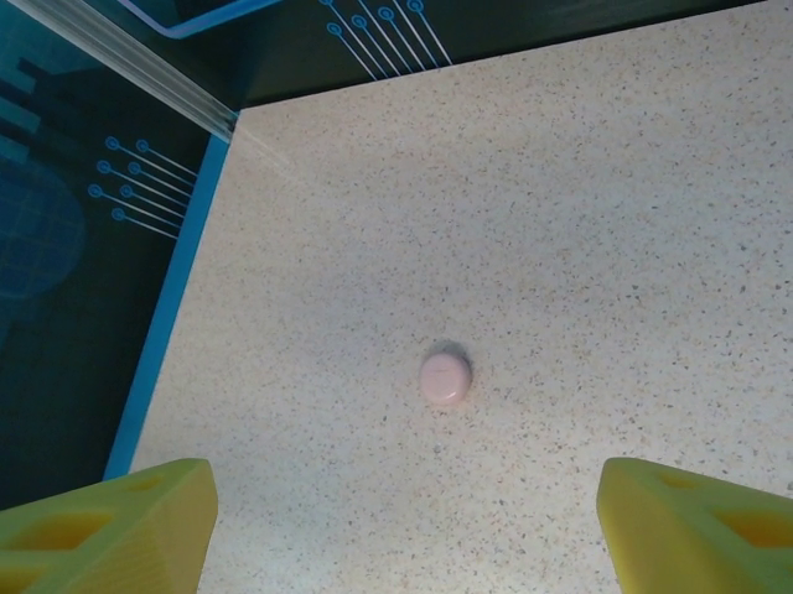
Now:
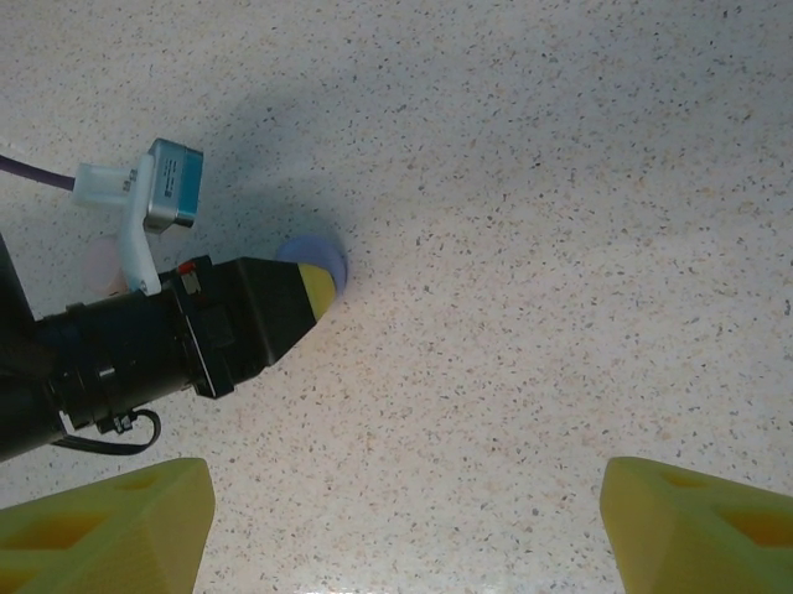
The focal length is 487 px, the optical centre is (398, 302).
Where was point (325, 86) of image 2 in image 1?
[704, 285]
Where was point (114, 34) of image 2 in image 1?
[481, 162]
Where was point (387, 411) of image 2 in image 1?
out of view
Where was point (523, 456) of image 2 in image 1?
out of view
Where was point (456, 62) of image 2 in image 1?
out of view
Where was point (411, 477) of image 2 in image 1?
out of view
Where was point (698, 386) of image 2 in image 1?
out of view
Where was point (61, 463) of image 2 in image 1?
[359, 526]
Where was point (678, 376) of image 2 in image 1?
out of view
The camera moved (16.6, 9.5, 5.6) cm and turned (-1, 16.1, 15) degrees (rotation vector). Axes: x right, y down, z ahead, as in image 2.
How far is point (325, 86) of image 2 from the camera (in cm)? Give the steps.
Match in image 1: (704, 285)
Lens distortion: small
Without the rotation = (704, 285) rotated by (1, -16.1, -15) degrees = (526, 226)
Shift in x = 526 - 325 = 201 px
Pixels from centre = 526 - 398 = 128 px
Depth = (focal length * move right - pixels from centre * move ahead) / shift = (487 * 16.6 - 128 * 5.6) / 201 = (8084.2 - 716.8) / 201 = 7367.4 / 201 = 36.7 cm
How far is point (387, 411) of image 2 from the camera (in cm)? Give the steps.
Match in image 1: out of view, so can't triangulate
Depth ≈ 30.6 cm
